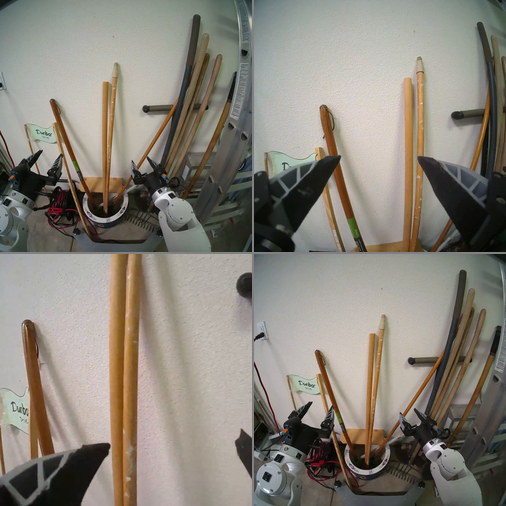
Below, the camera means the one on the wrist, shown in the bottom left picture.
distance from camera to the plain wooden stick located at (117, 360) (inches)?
Approximately 15.3 inches.
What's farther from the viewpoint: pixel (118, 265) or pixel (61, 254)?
Pixel (61, 254).
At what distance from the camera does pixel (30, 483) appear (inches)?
Approximately 3.1 inches.
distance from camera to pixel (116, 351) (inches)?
Approximately 15.3 inches.
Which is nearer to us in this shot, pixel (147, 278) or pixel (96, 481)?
Pixel (147, 278).
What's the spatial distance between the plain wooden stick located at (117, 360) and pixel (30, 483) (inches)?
Approximately 12.6 inches.
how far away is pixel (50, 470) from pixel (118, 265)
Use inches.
Approximately 15.6 inches.
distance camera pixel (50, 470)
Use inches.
Approximately 3.3 inches.
